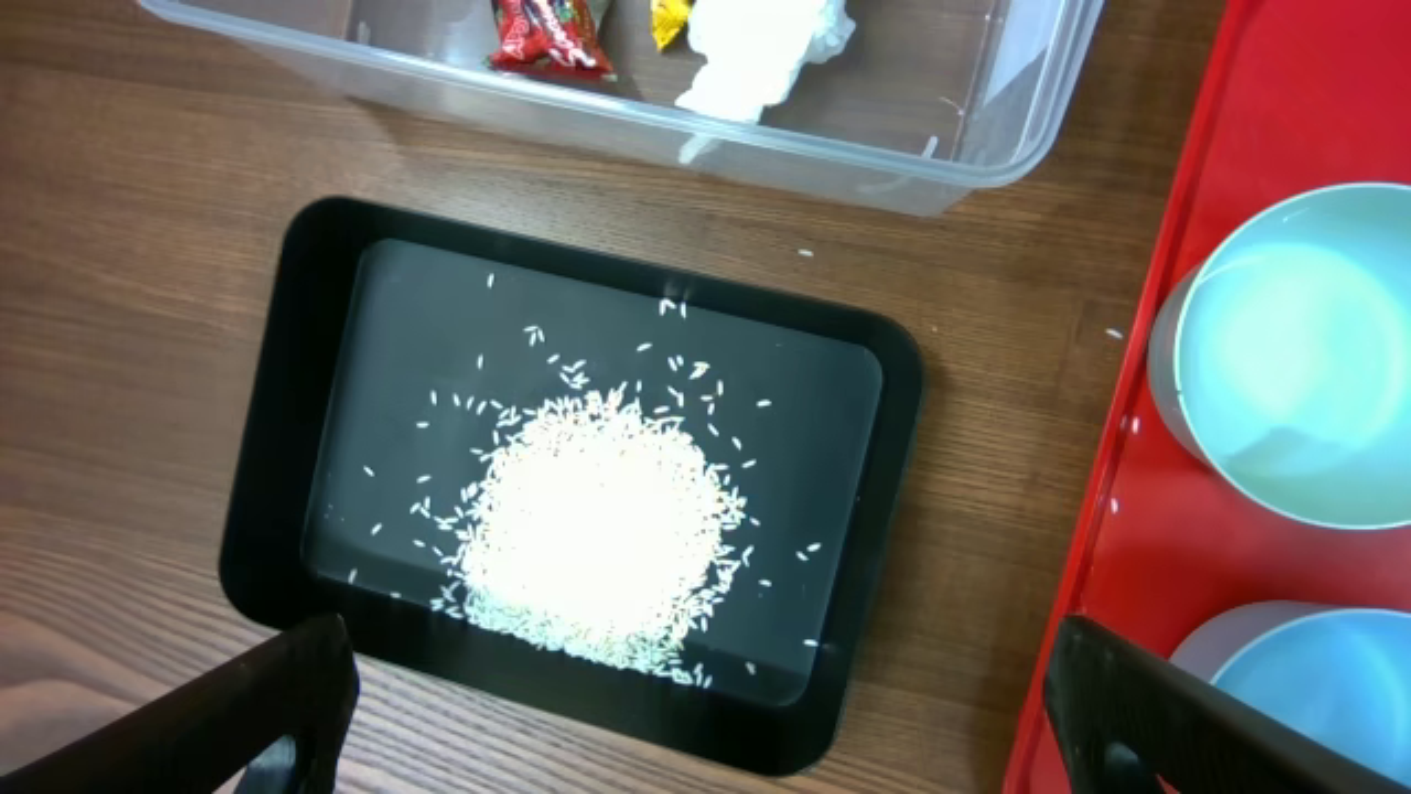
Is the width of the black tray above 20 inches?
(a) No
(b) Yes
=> (a) No
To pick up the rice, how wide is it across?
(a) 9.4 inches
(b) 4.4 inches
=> (b) 4.4 inches
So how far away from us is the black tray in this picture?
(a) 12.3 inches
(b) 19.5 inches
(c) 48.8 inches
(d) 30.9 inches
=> (a) 12.3 inches
